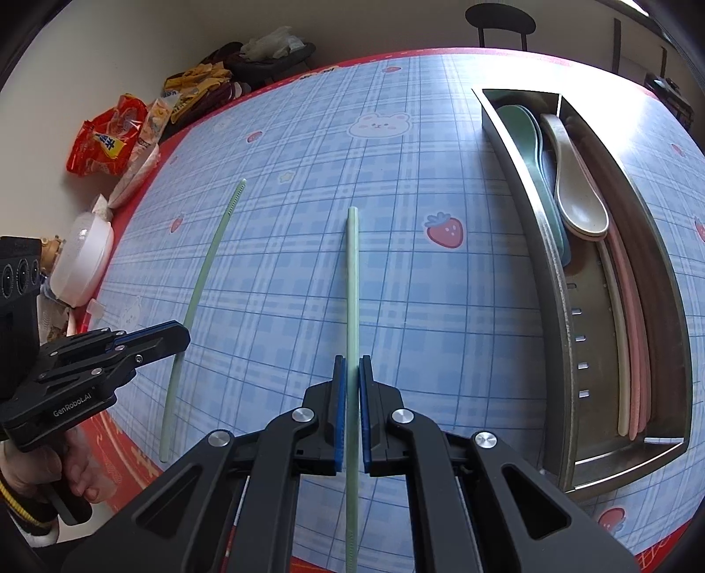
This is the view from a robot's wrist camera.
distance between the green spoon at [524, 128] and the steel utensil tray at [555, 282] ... 148 mm.
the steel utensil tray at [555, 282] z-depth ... 94 mm.
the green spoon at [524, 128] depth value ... 153 mm.
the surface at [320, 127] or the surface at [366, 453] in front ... The surface at [366, 453].
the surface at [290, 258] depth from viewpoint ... 201 mm.
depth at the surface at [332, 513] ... 119 mm.
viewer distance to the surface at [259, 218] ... 234 mm.
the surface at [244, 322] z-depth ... 192 mm.
